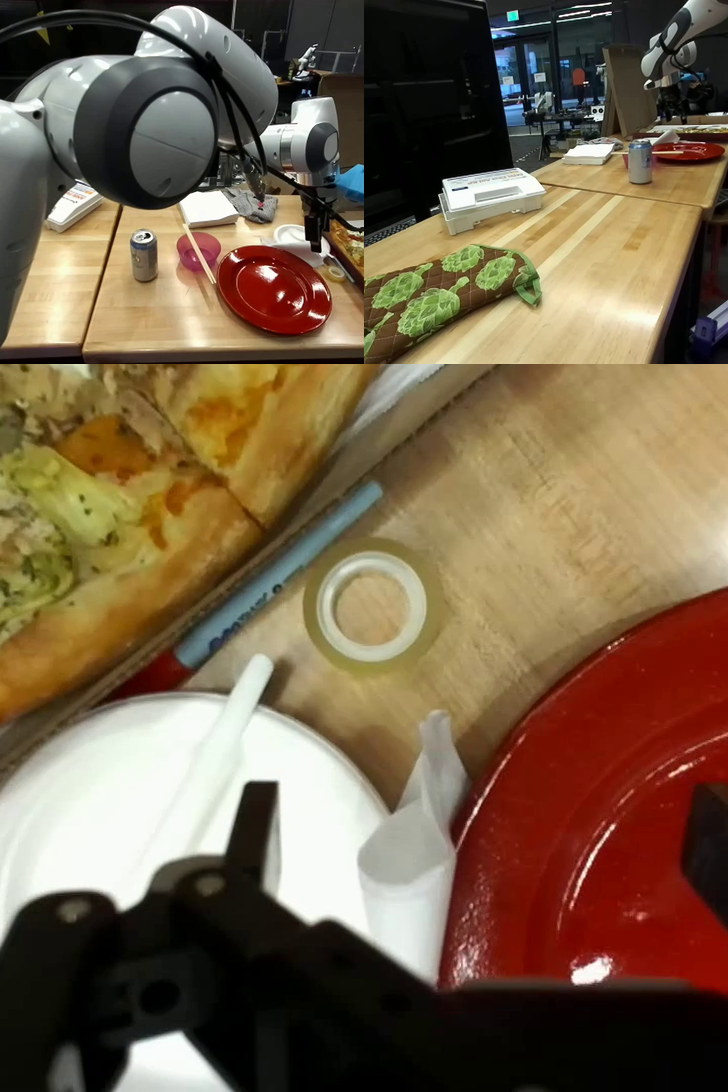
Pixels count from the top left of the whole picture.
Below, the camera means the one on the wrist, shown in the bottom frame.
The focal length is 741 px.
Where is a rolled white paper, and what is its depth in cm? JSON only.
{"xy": [410, 910], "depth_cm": 20.4}
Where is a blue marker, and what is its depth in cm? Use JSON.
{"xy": [282, 578], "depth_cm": 25.0}
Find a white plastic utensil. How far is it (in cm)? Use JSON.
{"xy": [214, 763], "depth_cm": 25.0}
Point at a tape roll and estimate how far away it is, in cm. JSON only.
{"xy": [374, 659], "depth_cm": 24.8}
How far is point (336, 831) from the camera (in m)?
0.252
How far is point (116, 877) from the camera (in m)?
0.259
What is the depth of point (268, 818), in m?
0.136
